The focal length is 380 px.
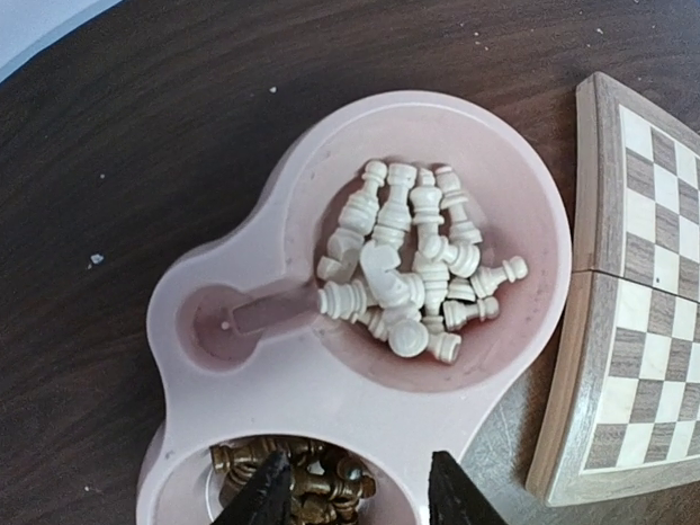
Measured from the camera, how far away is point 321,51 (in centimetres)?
20.5

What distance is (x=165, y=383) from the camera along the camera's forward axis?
0.13m

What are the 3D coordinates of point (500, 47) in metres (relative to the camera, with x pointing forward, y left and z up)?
(0.220, -0.103, 0.149)

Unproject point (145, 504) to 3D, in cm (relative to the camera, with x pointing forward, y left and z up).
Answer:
(12.4, 8.9, -10.3)

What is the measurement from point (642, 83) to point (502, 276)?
25.1 centimetres

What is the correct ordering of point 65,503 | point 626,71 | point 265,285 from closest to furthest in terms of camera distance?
point 265,285
point 65,503
point 626,71

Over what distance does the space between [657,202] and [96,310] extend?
356 mm

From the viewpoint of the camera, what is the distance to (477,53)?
0.22m

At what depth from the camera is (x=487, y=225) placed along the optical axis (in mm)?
191

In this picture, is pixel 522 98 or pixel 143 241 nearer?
pixel 143 241

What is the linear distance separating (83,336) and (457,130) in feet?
0.74

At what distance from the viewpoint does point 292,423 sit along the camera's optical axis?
0.447 feet

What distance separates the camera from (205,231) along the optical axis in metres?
0.19

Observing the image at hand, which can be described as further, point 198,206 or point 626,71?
point 626,71

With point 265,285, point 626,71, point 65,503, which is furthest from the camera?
point 626,71

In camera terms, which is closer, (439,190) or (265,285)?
(265,285)

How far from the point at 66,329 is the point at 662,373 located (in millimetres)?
373

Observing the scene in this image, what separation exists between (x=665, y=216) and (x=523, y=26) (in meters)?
0.17

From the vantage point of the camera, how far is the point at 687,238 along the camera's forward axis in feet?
0.65

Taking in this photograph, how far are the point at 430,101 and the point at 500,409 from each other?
0.556 feet

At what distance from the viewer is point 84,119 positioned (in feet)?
0.61

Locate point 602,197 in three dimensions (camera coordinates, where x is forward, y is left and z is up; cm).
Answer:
(18.9, -15.0, 3.9)

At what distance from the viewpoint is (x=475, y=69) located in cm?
21.5
